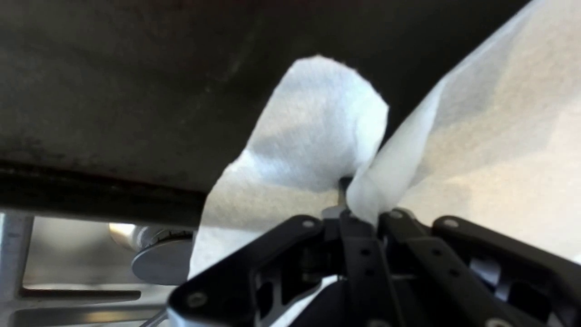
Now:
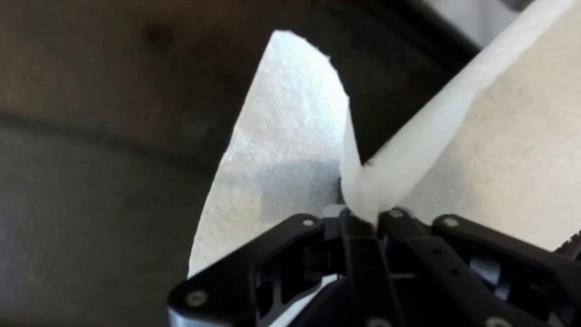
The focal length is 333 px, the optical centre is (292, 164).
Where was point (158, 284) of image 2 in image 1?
out of view
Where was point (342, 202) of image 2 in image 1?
moved
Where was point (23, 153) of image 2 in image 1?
out of view
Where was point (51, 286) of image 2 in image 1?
out of view
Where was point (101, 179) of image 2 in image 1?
out of view
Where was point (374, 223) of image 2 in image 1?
on the gripper
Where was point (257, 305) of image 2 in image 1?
on the gripper
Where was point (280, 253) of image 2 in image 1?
on the gripper
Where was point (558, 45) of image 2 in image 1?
out of view
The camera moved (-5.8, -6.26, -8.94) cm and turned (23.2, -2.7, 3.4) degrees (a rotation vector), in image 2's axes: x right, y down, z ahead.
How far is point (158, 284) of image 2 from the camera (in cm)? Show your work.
Same point in image 1: out of view, so can't triangulate
Depth by eye ~ 16.1 cm
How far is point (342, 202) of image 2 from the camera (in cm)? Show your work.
Same point in image 1: it moved, so can't triangulate
Depth by eye ~ 15.1 cm
